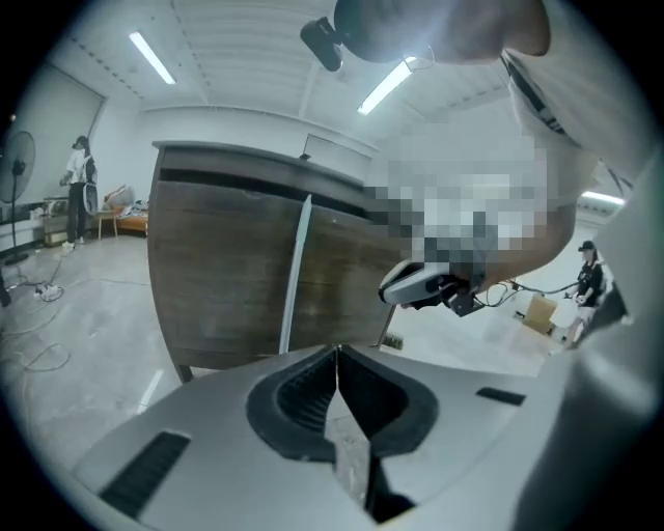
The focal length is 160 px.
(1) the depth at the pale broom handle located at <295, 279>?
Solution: 15 inches
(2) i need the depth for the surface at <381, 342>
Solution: 23 inches
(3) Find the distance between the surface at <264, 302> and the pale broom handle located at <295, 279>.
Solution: 4 inches
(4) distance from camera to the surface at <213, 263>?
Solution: 12 inches
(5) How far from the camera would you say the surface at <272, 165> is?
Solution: 12 inches
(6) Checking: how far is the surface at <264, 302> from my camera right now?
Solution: 15 inches
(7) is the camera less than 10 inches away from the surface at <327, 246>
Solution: no
